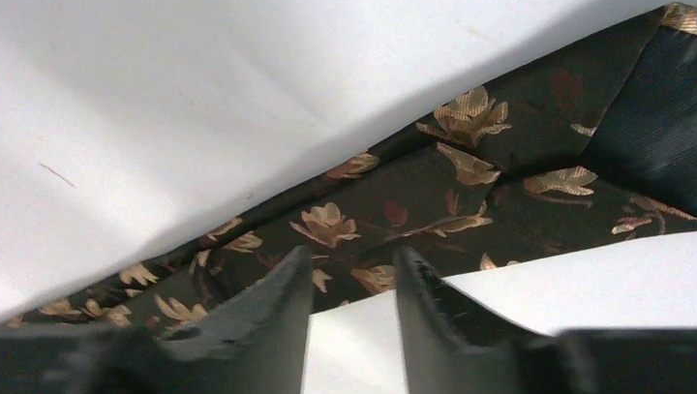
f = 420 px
Q1. How much distance separates the camera from the surface at (30, 197)?
A1. 10.5 inches

Q2. Please compare the surface at (182, 45) and the surface at (559, 113) and say which is nearer to the camera.
A2. the surface at (559, 113)

Q3. What's the camera depth reading for the surface at (264, 13)?
A3. 6.6 inches

Q4. Compute the depth of the surface at (639, 299) in camera coordinates.
A4. 6.7 inches

Q5. In terms of distance to the camera, which is greater: the surface at (127, 276) or the surface at (449, 83)?
A5. the surface at (127, 276)

